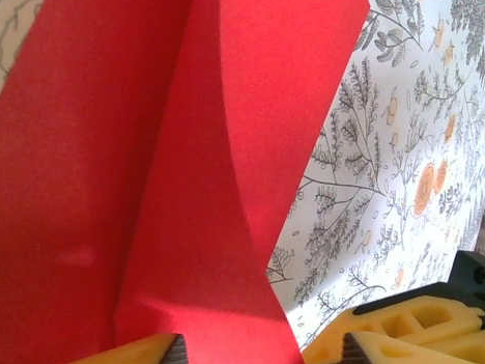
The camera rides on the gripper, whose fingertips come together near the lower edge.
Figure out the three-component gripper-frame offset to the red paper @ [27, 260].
4.5 centimeters to the left, 2.9 centimeters up and 0.7 centimeters back, relative to the hand.
